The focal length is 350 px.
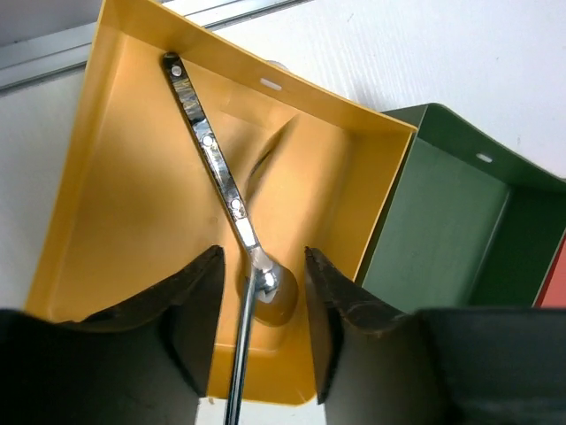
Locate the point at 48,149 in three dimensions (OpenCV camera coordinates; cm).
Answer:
(-13.7, -4.0, 20.7)

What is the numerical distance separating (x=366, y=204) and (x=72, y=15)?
0.226 m

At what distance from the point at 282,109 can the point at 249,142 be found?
34 mm

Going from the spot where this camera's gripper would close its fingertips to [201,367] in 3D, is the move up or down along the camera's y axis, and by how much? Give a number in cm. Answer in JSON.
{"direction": "down", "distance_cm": 3.6}

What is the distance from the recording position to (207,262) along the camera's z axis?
129 millimetres

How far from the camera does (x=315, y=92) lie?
19.7 centimetres

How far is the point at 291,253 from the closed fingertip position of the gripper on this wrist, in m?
0.125

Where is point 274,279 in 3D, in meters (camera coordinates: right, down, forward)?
(-0.001, 0.047, 0.257)

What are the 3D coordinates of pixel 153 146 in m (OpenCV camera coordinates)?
(-0.080, -0.045, 0.225)

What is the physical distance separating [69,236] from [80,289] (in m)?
0.036

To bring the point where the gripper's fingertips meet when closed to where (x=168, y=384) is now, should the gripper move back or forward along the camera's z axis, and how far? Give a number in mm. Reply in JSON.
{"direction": "back", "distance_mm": 64}

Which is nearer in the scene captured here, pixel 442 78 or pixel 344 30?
pixel 344 30

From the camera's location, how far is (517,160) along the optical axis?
26.0 cm

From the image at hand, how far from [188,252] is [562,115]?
1.288 ft

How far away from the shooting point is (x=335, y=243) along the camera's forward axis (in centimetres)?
26.3

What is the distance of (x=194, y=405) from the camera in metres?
0.112

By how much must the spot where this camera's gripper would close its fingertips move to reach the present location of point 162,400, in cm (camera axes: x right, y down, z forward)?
(-2.2, 2.7, -6.8)

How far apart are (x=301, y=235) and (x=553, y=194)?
234mm

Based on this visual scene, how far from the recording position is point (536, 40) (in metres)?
0.321

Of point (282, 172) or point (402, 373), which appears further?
point (282, 172)

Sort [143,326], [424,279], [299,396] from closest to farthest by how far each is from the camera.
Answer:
[143,326] < [299,396] < [424,279]

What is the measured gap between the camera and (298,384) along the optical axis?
245 millimetres

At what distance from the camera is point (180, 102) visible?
218 mm

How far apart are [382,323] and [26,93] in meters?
0.229

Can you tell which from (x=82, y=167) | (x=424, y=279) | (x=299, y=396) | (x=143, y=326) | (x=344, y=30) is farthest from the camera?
(x=424, y=279)

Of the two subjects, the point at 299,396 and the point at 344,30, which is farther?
the point at 344,30

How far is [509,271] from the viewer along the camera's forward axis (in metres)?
0.322
